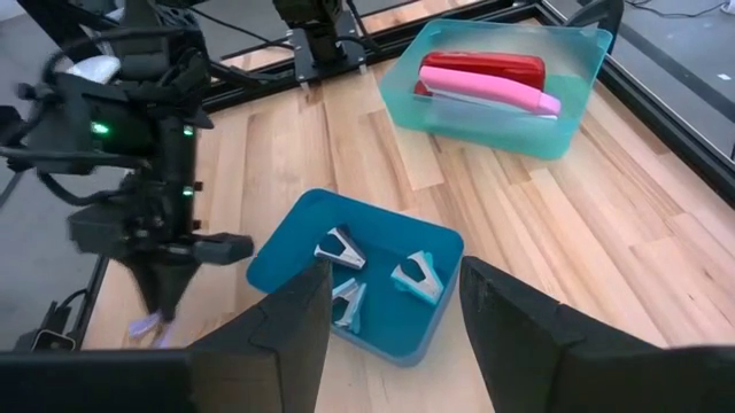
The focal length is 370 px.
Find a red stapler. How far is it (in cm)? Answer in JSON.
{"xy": [521, 68], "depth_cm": 48.5}
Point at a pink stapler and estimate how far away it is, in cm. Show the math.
Location: (484, 90)
Endpoints: (419, 77), (560, 104)
Size in the image = √((560 - 419)² + (104 - 77)²) = 144 px
True size ≈ 17.3 cm
Distance from the camera = focal length × true size / size in the image = 370 × 17.3 / 144 = 44.5 cm
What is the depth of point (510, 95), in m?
0.44
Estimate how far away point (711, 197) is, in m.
0.37
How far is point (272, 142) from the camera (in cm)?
58.9
